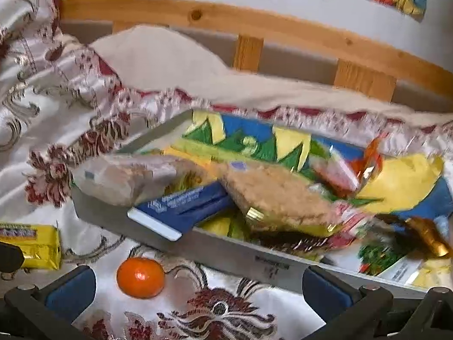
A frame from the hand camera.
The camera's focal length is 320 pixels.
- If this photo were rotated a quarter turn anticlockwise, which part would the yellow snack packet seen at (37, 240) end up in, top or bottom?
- bottom
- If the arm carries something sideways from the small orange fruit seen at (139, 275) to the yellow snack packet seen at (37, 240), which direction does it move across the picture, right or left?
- left
